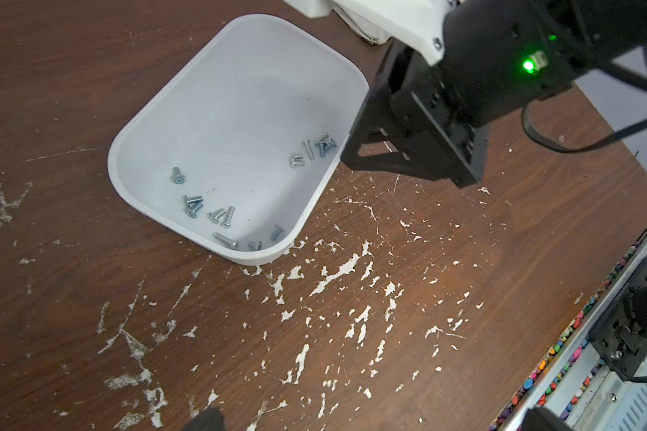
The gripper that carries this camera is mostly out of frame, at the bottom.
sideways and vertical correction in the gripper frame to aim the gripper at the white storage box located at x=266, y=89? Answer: left: 126 mm and up: 81 mm
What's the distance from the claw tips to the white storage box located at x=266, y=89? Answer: about 386 mm
